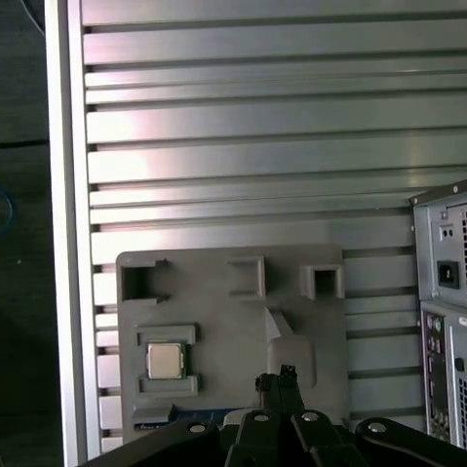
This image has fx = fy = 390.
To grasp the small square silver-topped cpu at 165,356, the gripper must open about 34 millimetres.
